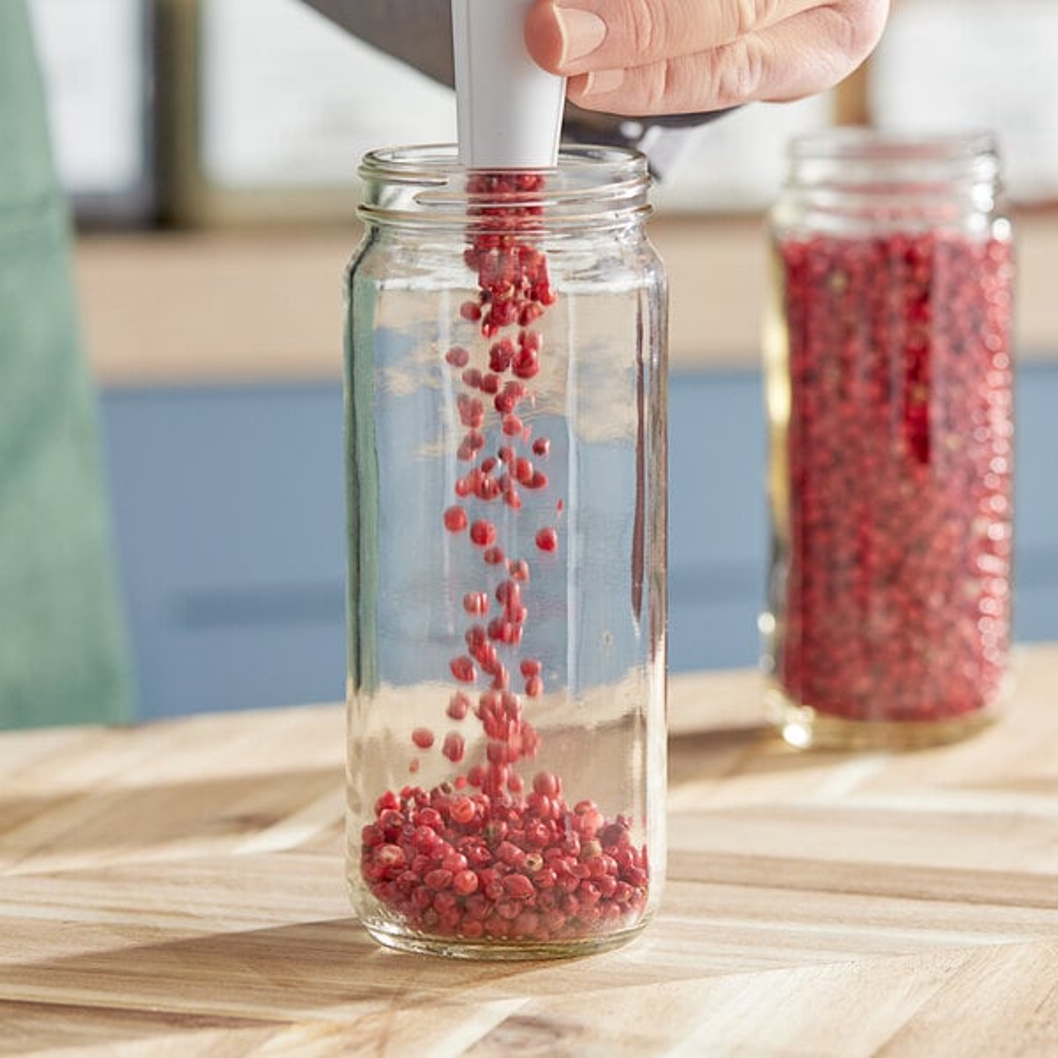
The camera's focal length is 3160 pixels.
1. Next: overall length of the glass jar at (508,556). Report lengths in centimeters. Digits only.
16.5
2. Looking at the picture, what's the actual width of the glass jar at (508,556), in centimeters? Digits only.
6.5
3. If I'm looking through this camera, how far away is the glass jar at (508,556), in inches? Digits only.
26.2
